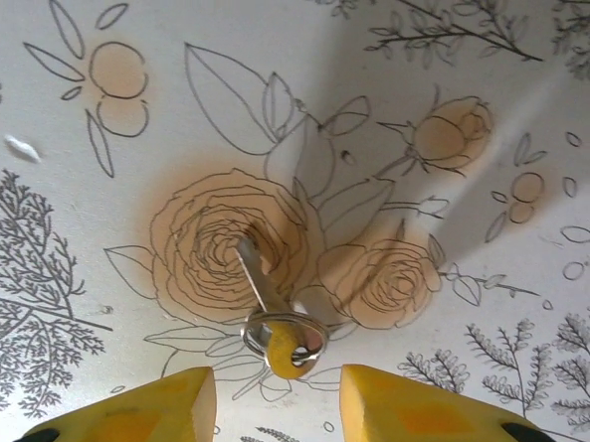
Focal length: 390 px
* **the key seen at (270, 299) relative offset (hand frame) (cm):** left by 0.2 / up by 1.9 / forward by 0.8
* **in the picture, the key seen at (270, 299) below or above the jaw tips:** above
